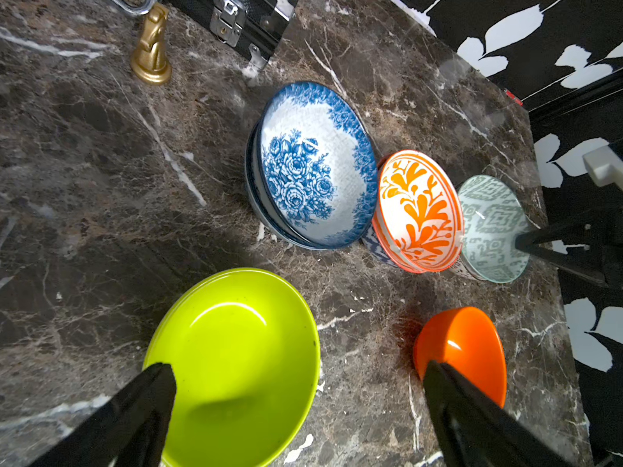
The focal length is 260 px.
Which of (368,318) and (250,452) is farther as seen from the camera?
(368,318)

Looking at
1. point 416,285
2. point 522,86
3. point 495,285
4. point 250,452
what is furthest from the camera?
point 522,86

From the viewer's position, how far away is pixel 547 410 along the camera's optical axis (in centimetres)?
46.5

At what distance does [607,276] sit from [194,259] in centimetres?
37.0

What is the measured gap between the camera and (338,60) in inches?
13.18

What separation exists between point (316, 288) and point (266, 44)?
0.22 metres

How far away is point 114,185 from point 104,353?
0.11 m

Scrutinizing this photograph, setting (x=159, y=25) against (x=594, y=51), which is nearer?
(x=159, y=25)

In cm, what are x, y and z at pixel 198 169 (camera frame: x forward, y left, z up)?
(21.7, 9.6, 5.1)

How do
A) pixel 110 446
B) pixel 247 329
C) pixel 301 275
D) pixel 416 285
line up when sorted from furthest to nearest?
1. pixel 416 285
2. pixel 301 275
3. pixel 247 329
4. pixel 110 446

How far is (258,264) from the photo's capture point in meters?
0.23

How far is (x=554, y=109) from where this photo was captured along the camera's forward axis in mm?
701

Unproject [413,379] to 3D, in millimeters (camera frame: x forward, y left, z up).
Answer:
(312, -117, -157)

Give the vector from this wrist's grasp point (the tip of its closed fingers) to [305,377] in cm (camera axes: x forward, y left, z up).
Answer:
(9.6, 0.0, -4.9)

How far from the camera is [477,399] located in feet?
0.25

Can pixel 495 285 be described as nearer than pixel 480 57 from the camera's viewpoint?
Yes

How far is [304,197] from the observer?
23.7 cm

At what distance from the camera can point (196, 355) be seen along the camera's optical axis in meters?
0.19

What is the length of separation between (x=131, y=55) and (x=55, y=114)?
2.88 inches

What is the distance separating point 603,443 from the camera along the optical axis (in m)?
0.58

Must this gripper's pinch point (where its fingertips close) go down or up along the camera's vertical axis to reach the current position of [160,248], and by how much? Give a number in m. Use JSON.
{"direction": "up", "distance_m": 0.038}

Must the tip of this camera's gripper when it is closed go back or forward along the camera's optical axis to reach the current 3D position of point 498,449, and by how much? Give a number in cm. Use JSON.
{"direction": "back", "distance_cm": 2.9}

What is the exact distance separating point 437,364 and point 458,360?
28.7 cm

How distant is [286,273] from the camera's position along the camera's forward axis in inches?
9.70

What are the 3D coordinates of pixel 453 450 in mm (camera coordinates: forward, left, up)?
(85, -44, -63)

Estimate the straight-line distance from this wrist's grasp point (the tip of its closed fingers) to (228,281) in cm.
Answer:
9.6

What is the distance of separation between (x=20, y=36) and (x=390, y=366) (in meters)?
0.41
